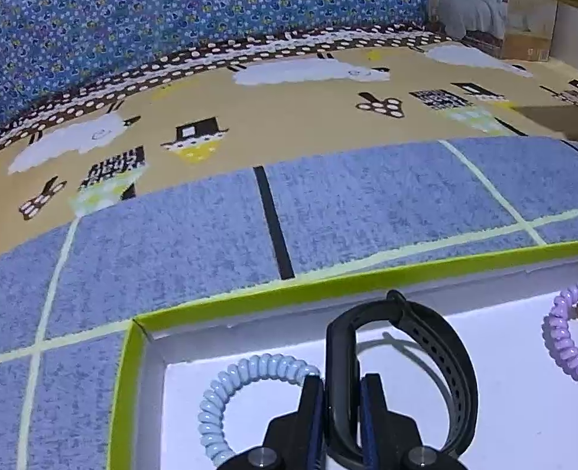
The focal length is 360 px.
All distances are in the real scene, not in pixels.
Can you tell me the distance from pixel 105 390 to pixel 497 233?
0.234m

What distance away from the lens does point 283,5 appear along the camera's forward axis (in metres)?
1.063

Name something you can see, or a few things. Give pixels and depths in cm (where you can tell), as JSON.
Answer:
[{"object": "black wristband", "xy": [440, 359], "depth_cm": 12.2}, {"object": "pale blue coil bracelet", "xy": [227, 394]}]

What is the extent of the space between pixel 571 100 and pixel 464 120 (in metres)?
0.441

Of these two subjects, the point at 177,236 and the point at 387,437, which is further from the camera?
the point at 177,236

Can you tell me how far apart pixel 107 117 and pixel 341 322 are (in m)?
0.793

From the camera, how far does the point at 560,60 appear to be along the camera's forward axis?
0.947m

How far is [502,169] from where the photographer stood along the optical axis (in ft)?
0.821

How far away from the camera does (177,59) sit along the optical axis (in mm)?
1017

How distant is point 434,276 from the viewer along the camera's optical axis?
0.143m

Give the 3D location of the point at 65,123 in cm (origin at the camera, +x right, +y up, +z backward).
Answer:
(-57.1, 30.2, -77.2)

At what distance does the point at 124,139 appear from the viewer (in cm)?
58.1

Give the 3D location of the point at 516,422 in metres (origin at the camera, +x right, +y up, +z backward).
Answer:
(0.089, -0.072, -0.109)

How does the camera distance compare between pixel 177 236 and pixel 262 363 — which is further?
pixel 177 236

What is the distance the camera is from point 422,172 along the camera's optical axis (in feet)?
0.822

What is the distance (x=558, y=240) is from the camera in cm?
18.7

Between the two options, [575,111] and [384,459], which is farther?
[575,111]

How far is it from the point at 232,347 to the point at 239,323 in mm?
14
